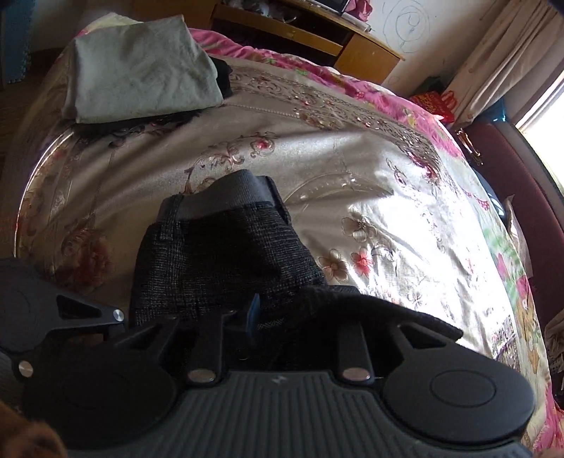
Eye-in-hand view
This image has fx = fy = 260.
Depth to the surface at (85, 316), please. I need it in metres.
0.109 m.
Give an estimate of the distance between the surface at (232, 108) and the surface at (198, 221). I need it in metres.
About 0.255 m.
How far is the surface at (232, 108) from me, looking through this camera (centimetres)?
I'd estimate 38.8 cm.
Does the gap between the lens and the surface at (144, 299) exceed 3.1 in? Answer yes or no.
Yes
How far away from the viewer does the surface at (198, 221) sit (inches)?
That's 8.8 in.
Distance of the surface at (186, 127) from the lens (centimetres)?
Roughly 32.5 cm.
